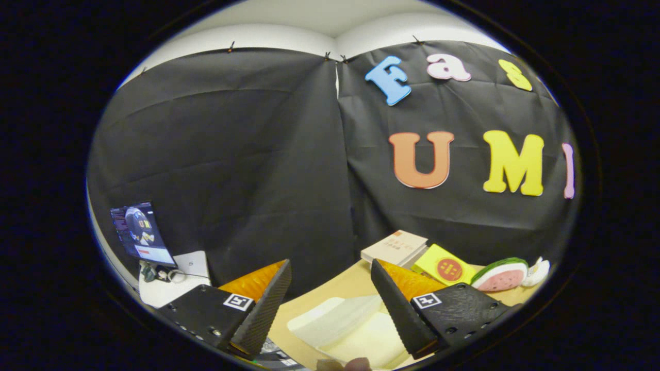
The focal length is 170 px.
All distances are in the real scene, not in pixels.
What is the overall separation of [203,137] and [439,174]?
3.737 feet

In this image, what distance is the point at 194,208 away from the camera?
0.60 metres

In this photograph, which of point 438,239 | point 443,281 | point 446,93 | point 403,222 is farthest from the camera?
point 403,222

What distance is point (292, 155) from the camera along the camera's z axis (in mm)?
818

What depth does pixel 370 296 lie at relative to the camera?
1.521ft

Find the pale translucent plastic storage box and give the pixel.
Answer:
[342,322]

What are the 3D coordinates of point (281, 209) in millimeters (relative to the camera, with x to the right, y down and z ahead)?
(-277, 126, 823)

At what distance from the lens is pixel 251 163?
728 millimetres

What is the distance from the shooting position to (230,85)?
0.57 m

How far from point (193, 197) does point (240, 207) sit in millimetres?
273

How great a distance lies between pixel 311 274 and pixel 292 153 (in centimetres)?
85.9

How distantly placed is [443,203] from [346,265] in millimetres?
793

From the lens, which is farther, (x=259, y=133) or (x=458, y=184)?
(x=259, y=133)

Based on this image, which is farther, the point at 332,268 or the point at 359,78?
the point at 332,268

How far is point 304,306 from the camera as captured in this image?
432 millimetres

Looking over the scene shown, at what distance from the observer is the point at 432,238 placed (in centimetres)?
69.3

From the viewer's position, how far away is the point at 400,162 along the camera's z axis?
78.3cm

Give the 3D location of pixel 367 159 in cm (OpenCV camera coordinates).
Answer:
(18.2, -18.4, 90.9)
